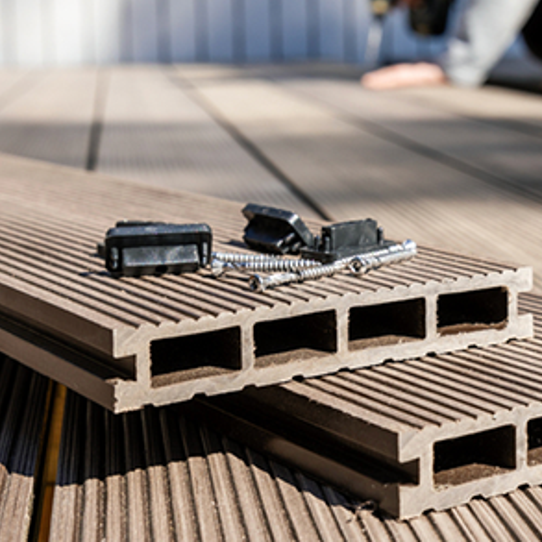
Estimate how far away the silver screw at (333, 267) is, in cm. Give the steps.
Opposite edges: (249, 286), (416, 250)
Real size ≈ 9.8 cm
Apparent size = sqrt((416 - 249)^2 + (286 - 250)^2) = 171 px
Focal length ≈ 1050 px
Distance from the camera = focal length * real size / apparent size = 1050 * 9.8 / 171 = 60.2 cm
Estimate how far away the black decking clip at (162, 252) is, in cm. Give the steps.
Opposite edges: (98, 248), (211, 248)
Real size ≈ 6.4 cm
Apparent size = 211 - 98 = 113 px
Distance from the camera = focal length * real size / apparent size = 1050 * 6.4 / 113 = 59.5 cm
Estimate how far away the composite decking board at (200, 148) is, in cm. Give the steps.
Opposite edges: (96, 165), (303, 204)
Real size ≈ 32.1 cm
Apparent size = sqrt((303 - 96)^2 + (204 - 165)^2) = 211 px
Distance from the camera = focal length * real size / apparent size = 1050 * 32.1 / 211 = 159.7 cm
